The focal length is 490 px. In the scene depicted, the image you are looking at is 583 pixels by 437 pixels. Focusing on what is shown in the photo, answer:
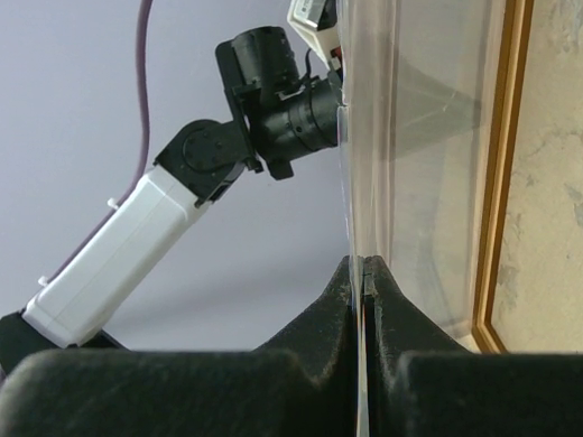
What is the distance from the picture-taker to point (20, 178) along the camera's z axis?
0.66m

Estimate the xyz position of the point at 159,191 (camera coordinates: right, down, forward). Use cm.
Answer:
(-11.2, -2.4, 44.6)

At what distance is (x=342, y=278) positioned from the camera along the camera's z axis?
11.9 cm

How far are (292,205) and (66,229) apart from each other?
299mm

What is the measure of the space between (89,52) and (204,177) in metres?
0.24

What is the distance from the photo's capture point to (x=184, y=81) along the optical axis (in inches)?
22.85

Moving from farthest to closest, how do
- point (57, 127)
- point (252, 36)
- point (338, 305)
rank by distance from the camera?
point (57, 127), point (252, 36), point (338, 305)

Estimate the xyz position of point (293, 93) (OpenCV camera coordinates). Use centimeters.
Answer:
(0.3, -11.3, 44.3)

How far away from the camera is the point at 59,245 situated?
0.71 meters

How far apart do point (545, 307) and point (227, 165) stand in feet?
0.94

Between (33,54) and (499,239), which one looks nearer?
(499,239)

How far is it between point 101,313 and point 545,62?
41.8cm

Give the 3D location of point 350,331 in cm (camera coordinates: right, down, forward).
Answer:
(1.1, 2.1, 8.8)

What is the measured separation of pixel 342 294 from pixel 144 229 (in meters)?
0.37

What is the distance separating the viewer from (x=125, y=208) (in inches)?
17.73

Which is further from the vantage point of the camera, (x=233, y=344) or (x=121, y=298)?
(x=233, y=344)

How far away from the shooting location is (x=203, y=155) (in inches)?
17.38

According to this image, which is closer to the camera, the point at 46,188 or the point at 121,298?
the point at 121,298

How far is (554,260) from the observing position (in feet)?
0.99

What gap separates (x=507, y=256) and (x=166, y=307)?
0.55 metres

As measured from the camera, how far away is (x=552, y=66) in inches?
11.66

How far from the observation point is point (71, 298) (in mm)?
458

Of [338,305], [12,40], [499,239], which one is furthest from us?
[12,40]
